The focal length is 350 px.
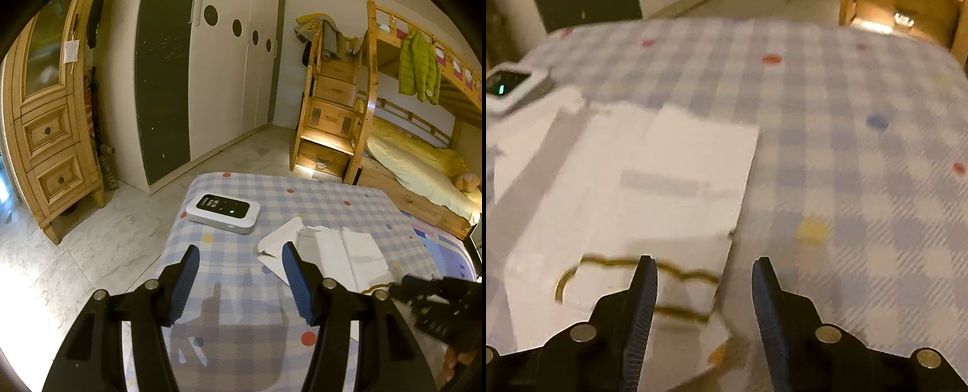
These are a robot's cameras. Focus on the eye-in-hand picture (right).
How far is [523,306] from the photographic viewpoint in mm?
135

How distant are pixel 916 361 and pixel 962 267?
9.9cm

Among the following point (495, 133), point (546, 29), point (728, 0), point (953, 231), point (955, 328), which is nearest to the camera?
point (955, 328)

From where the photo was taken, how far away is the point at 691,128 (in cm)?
20.5

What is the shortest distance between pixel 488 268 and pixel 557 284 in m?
0.051

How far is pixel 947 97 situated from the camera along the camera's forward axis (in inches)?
8.46

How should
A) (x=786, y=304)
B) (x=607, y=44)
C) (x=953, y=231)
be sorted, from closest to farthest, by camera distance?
(x=786, y=304) → (x=953, y=231) → (x=607, y=44)

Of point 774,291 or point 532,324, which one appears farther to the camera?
point 532,324

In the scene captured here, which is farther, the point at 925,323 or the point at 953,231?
the point at 953,231

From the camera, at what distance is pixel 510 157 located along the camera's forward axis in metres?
0.192

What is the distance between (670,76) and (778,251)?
160 mm

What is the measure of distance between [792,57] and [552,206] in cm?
20.2

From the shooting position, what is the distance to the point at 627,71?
0.837ft

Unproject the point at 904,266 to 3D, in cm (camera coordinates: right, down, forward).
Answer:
(8.2, 3.2, 14.2)

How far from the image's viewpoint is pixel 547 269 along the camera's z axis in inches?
5.78

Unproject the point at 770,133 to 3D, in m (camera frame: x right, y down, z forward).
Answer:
(0.026, -0.036, 0.198)

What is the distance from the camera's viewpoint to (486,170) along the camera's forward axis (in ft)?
0.653

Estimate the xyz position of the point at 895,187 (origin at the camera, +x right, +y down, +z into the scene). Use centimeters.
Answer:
(9.0, -0.4, 16.9)

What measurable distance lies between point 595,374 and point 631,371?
0.012 meters

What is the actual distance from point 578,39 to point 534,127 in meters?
0.164

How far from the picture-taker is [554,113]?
205mm

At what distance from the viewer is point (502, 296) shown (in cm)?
14.2
